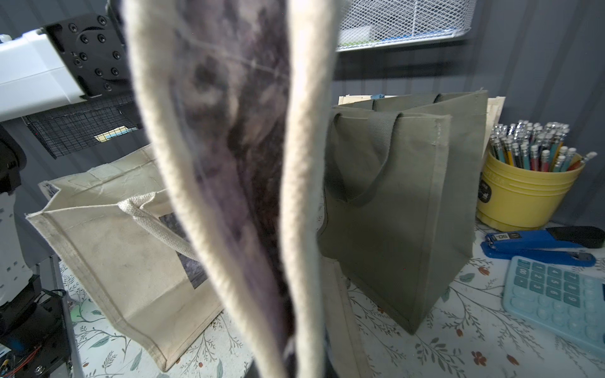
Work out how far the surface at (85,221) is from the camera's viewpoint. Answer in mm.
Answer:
231
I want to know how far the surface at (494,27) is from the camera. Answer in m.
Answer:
0.371
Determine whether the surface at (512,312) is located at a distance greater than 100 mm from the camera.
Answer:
Yes.
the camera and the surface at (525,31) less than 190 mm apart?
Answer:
No.
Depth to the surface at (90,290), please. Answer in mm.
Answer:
245
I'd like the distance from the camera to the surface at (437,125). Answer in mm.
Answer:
221
